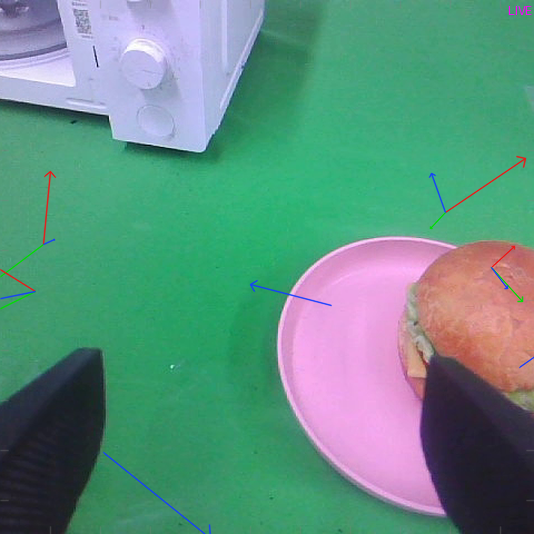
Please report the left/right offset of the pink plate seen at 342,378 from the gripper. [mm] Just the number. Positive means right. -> 54
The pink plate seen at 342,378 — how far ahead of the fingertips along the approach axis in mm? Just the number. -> 218
